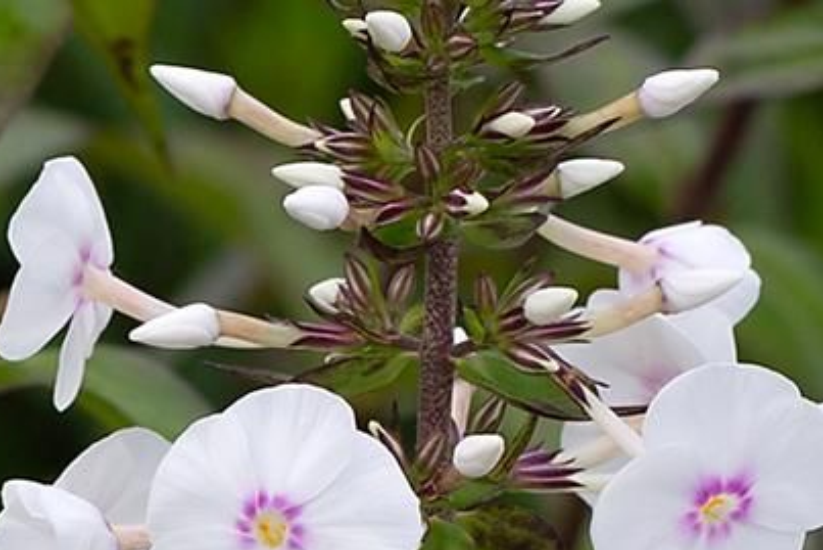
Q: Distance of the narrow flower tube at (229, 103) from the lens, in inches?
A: 13.4in
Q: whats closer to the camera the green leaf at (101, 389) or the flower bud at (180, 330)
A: the flower bud
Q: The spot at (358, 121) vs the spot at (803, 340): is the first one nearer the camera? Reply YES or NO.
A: YES
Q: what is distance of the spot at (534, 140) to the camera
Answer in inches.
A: 13.0in
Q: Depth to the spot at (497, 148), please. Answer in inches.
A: 13.0in
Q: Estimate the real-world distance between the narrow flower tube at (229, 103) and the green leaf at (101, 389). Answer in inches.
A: 3.5in
